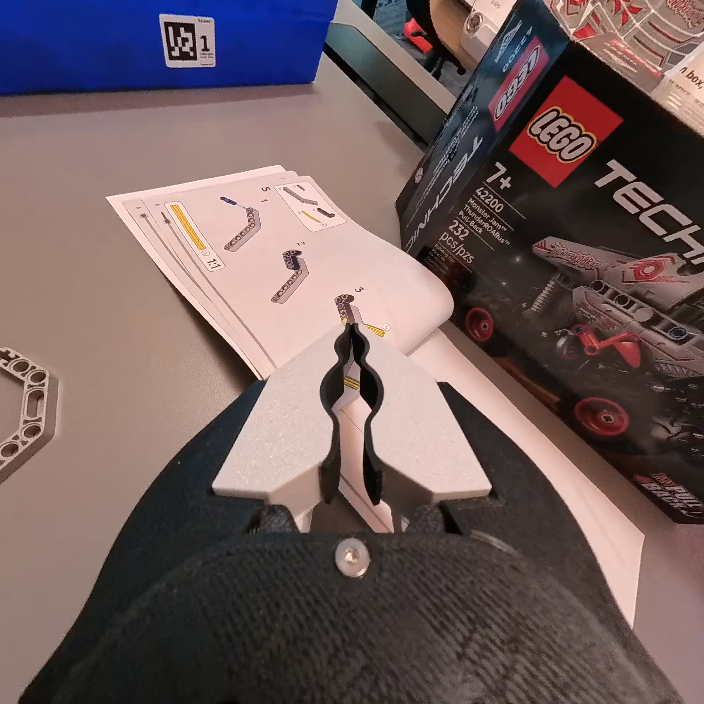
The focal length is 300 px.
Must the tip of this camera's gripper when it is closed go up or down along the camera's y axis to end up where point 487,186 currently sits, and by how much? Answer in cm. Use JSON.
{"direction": "up", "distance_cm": 7.4}

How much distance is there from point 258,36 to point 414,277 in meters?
0.252

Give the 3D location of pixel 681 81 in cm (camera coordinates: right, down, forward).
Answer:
(20.6, -16.9, 18.4)

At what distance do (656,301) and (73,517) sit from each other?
10.53 inches

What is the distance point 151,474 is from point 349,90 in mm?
418

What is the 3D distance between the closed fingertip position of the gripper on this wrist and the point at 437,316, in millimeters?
63

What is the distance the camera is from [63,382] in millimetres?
130

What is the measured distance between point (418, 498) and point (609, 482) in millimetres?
223

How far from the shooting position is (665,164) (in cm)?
11.5

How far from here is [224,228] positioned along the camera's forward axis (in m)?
0.190

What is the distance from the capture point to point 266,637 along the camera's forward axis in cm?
4.1

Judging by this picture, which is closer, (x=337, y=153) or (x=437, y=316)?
(x=437, y=316)

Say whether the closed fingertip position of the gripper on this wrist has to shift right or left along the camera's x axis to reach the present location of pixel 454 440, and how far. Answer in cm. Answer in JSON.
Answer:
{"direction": "right", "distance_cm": 2.6}

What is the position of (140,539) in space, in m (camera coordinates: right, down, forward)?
(-0.040, 0.035, 0.055)

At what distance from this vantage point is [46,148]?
178mm

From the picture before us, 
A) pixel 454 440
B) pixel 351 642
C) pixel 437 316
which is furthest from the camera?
pixel 437 316

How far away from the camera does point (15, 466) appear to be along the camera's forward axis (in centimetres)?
11.1

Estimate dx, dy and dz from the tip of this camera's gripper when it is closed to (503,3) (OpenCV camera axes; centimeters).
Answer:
(11.0, -24.0, 6.3)

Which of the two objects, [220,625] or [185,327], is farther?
[185,327]

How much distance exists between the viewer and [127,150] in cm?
19.8

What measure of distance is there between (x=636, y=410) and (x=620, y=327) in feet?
0.195

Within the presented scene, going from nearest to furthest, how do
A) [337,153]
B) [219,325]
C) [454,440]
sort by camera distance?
[454,440] → [219,325] → [337,153]

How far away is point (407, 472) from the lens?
0.067 metres

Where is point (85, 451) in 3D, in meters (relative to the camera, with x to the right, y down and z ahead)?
(-0.110, 0.041, 0.122)

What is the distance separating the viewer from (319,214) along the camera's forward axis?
0.220m

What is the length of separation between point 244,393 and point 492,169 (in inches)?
6.38

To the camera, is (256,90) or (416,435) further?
(256,90)
